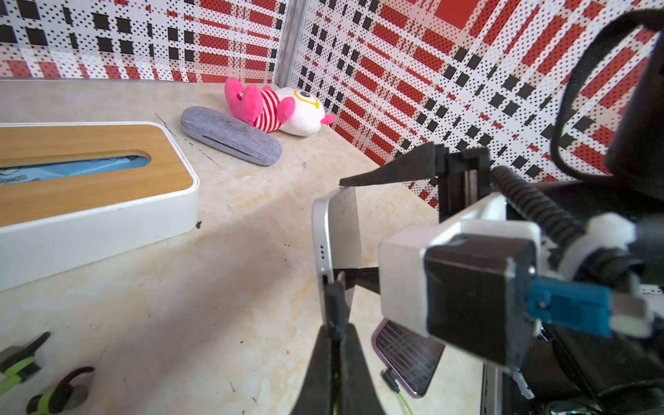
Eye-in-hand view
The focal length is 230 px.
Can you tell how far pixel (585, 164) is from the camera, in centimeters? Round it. 44 centimeters
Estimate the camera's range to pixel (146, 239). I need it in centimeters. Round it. 24 centimeters
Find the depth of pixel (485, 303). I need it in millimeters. 67 millimeters
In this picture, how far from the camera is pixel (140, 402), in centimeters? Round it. 17 centimeters
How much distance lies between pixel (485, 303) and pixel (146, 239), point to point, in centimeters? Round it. 29 centimeters
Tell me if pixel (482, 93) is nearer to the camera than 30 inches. yep
